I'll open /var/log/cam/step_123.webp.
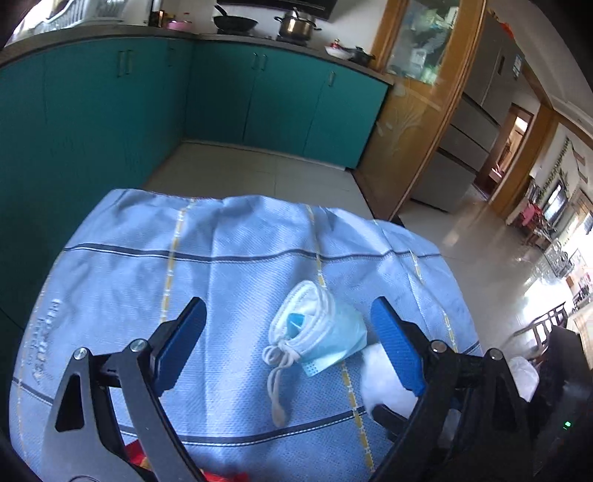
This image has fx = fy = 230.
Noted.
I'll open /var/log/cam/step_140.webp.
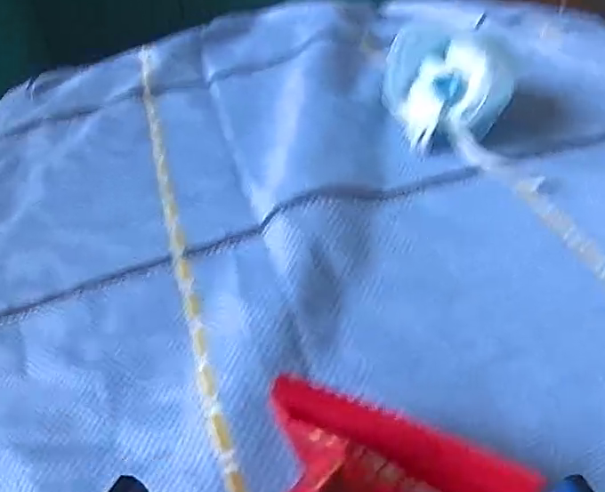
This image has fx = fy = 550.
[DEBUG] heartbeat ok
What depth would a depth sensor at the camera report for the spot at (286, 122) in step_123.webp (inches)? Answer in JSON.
{"answer_in": 52.8}
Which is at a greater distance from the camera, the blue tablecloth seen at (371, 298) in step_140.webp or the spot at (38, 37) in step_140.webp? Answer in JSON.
{"answer": "spot at (38, 37) in step_140.webp"}
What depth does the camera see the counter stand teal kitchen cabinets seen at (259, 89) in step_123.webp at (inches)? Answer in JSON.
{"answer_in": 46.3}
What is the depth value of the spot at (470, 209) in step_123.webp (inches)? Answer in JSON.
{"answer_in": 84.7}
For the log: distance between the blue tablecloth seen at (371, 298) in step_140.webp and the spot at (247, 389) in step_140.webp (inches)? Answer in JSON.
{"answer_in": 2.2}
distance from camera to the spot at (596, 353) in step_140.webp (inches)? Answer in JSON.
{"answer_in": 6.5}
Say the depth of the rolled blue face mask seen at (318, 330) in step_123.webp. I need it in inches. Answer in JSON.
{"answer_in": 5.1}
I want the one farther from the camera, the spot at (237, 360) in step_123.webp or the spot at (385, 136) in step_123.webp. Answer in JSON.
{"answer": "spot at (385, 136) in step_123.webp"}
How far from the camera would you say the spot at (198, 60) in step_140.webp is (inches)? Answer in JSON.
{"answer_in": 14.4}
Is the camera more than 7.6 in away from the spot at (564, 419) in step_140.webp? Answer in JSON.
{"answer": false}
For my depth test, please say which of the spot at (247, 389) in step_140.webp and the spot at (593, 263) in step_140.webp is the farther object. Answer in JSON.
{"answer": "spot at (593, 263) in step_140.webp"}
